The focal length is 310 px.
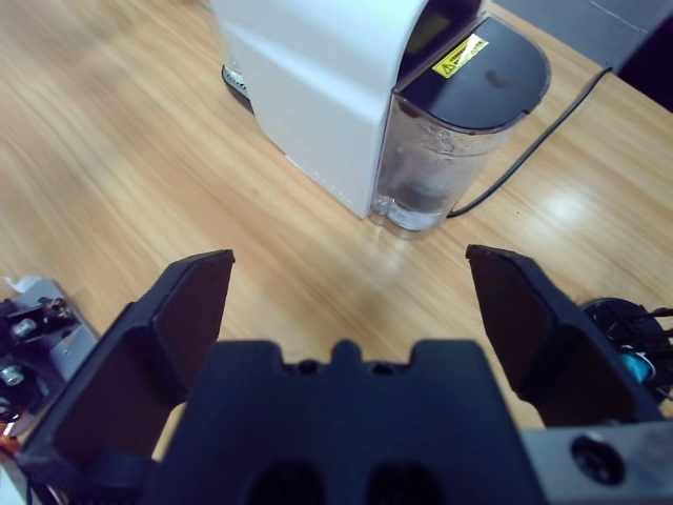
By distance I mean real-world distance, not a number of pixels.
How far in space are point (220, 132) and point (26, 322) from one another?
275mm

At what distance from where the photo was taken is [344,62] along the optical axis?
0.20m

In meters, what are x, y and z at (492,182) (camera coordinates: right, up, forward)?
(0.174, 0.100, 0.368)

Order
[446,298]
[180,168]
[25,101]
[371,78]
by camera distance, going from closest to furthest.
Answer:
[371,78], [446,298], [180,168], [25,101]

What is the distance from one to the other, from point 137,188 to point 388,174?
28.7 centimetres

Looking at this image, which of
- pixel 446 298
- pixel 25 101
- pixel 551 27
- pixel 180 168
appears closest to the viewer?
pixel 446 298

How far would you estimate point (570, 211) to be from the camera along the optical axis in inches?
14.08

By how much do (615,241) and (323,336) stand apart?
34.2cm

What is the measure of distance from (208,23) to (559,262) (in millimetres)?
558

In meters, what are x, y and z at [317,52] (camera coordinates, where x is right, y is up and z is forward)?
(-0.019, 0.143, 0.207)

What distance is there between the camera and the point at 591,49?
148.0 cm

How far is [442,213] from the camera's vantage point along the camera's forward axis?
0.29m

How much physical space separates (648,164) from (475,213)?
0.24m

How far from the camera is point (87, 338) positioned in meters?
0.29

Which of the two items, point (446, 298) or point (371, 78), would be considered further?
point (446, 298)

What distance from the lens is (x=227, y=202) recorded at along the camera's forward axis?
350mm

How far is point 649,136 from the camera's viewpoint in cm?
39.7

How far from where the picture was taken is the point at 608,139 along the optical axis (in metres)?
0.39

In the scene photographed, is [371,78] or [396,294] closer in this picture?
[371,78]

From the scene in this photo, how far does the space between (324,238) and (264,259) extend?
0.07 meters

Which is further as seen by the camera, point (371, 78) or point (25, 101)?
point (25, 101)

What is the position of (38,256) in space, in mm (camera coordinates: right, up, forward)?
(-326, 12, 325)

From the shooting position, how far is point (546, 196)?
0.36 metres
